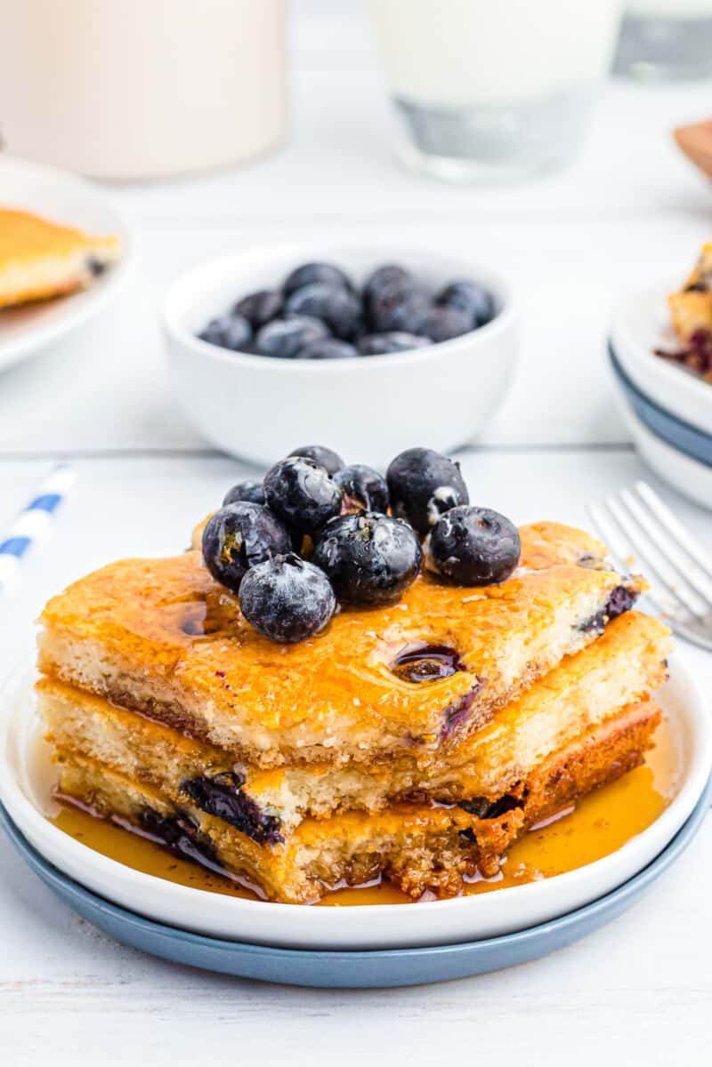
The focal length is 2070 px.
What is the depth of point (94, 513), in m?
0.46
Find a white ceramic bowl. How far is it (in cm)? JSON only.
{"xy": [335, 388], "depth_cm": 44.7}
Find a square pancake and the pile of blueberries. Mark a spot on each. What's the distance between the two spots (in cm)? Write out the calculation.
Square pancake: pixel (366, 782), depth ≈ 31.8 cm
Pile of blueberries: pixel (348, 537), depth ≈ 32.1 cm
Difference in the image plane ≈ 3.8 cm
Depth difference = 32.1 - 31.8 = 0.3 cm
Total distance = sqrt(difference in the image plane^2 + depth difference^2) = sqrt(3.8^2 + 0.3^2) = 3.8 cm
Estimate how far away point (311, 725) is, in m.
0.31
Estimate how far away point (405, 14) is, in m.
0.61
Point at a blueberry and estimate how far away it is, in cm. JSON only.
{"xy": [368, 557], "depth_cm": 31.7}
